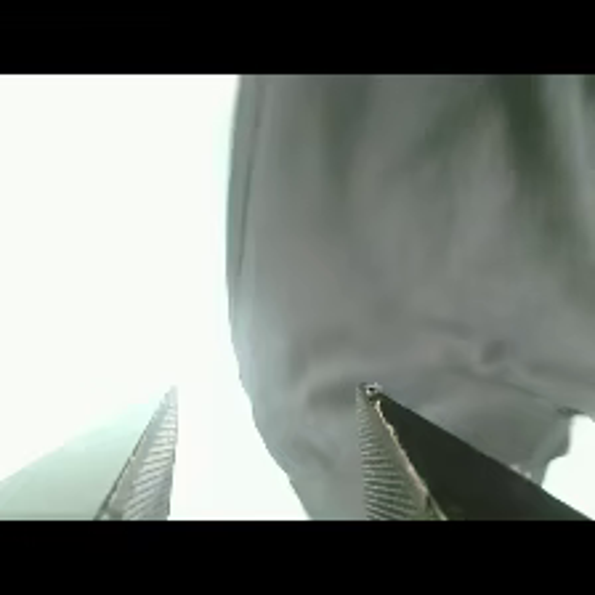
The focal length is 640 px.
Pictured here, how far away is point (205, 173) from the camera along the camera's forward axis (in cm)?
18.5

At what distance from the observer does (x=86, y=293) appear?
0.188 m

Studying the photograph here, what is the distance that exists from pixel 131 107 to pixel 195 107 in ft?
0.057

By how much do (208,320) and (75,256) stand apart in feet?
0.166

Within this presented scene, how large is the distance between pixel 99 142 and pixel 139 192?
18mm

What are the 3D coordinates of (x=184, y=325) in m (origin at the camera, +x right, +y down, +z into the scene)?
(-0.030, 0.006, 0.210)

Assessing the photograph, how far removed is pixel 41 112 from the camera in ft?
0.520

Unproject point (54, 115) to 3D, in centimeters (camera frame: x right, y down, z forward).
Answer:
(-5.6, -4.8, 16.0)

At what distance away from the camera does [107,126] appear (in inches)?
6.55

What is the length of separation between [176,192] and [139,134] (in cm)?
2.0

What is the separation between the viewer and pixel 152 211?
0.184 m

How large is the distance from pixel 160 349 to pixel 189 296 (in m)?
0.021

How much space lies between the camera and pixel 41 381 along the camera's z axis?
0.197m

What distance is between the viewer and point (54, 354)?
0.194 m

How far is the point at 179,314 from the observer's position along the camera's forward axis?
0.677ft

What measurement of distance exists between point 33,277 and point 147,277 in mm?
33

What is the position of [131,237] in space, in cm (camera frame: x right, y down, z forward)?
(-4.2, -2.0, 18.5)

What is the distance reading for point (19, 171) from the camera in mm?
163
